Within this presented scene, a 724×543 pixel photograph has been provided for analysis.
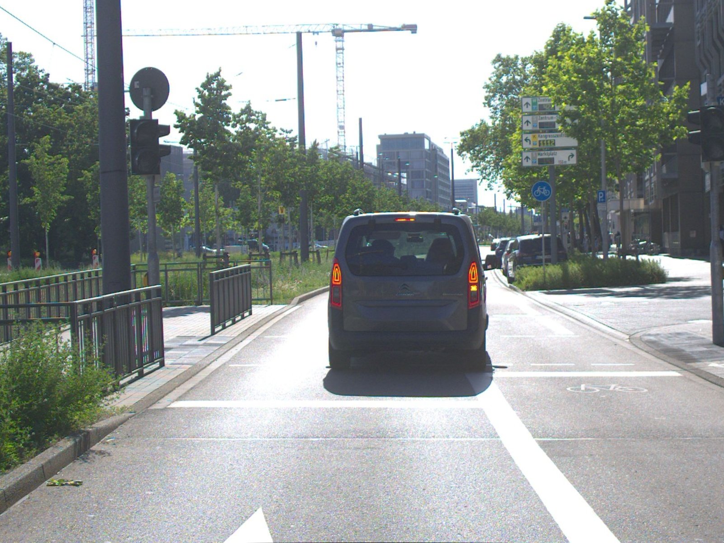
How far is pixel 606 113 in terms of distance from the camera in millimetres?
46346

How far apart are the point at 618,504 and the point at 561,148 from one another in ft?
133

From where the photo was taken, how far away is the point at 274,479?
9.95 m

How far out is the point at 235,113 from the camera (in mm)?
36539

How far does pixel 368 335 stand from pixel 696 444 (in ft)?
19.2

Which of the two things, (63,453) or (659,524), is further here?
(63,453)

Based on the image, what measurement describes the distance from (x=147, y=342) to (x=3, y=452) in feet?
21.8

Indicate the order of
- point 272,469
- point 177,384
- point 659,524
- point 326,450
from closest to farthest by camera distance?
point 659,524, point 272,469, point 326,450, point 177,384

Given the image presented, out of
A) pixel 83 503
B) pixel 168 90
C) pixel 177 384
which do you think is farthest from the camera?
pixel 168 90

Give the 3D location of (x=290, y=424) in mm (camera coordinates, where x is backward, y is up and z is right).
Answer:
(-12697, -1244, -582)

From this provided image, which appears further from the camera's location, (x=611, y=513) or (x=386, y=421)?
(x=386, y=421)

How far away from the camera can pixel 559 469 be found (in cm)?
1043

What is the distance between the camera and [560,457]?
36.3ft

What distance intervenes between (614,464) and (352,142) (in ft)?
226

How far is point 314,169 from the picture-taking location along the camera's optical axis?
56652mm

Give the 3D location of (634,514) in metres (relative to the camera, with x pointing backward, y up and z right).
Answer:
(-8.63, -1.34, 1.52)

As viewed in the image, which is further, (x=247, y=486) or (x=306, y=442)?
(x=306, y=442)

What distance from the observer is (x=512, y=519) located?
8.65m

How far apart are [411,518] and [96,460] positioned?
301 centimetres

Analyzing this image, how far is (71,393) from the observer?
11.0 m

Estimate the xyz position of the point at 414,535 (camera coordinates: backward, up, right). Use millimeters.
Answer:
(-8078, -1368, 272)

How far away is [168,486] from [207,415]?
3700 millimetres

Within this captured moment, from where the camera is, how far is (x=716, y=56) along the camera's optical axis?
3142 inches
